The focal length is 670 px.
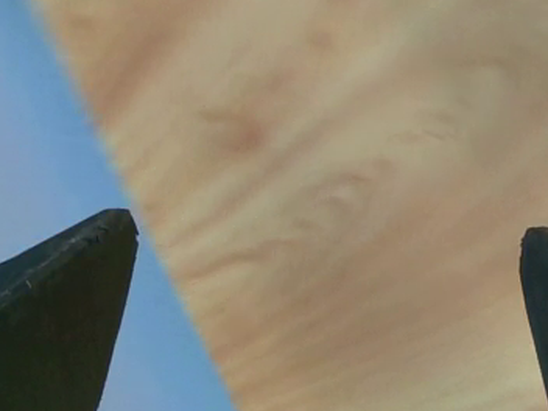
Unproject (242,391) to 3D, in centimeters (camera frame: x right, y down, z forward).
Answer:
(-1.7, 10.5, 39.2)

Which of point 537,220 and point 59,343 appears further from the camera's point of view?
point 537,220

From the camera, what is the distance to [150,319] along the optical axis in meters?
0.416

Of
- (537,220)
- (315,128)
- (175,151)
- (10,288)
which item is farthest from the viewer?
(175,151)

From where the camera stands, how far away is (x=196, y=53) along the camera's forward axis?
1.167 ft

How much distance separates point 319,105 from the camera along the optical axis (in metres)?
0.311

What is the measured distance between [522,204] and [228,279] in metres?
0.176

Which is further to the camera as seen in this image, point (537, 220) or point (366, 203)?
point (366, 203)

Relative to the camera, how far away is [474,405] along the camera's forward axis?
0.965 ft

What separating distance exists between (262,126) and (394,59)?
0.273 ft

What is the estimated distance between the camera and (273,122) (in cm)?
33.2

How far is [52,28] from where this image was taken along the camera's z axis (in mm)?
434

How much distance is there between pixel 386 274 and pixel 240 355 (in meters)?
0.116

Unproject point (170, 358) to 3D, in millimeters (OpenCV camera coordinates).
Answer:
(-60, 90, 412)

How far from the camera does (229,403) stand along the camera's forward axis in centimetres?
41.0

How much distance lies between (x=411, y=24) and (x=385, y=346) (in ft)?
0.487

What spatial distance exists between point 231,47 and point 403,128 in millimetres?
106

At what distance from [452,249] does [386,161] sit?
0.048 m

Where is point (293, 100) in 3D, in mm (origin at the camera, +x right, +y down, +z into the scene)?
(10, -50, 321)

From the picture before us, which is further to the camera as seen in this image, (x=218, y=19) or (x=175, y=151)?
(x=175, y=151)

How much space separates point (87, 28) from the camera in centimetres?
41.1

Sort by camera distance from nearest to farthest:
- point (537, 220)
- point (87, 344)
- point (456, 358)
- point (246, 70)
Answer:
point (87, 344), point (537, 220), point (456, 358), point (246, 70)

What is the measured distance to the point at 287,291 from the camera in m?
0.352
